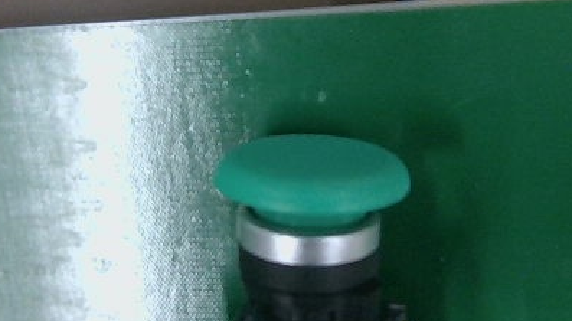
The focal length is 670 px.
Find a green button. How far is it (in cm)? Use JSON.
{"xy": [301, 182], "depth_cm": 12.9}
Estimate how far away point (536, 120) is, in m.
0.143
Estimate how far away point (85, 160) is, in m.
0.156
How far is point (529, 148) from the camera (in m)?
0.144
